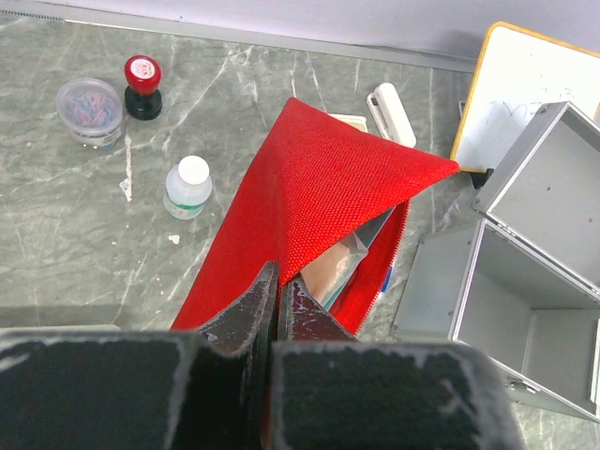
- How far are pixel (x=354, y=299) and pixel (x=446, y=107) from each other? [m] Roughly is fine.
- Approx. 0.55 meters.
- Which is closest to the camera between pixel (x=388, y=249) and pixel (x=480, y=430)?
- Pixel (x=480, y=430).
- Depth reading at pixel (x=446, y=107)? [m] Roughly is fine.
- Approx. 0.64 meters.
- what is the distance from camera to pixel (x=460, y=238) minus the distance to pixel (x=354, y=299)
[m] Roughly is fine.
- Approx. 0.26 meters.
- how far apart pixel (x=502, y=153) and pixel (x=315, y=116)
[m] Roughly is fine.
- Approx. 0.53 meters.
- Say whether pixel (x=315, y=116) is located less than 0.07 meters from the camera that shot this. True or false?
- False.
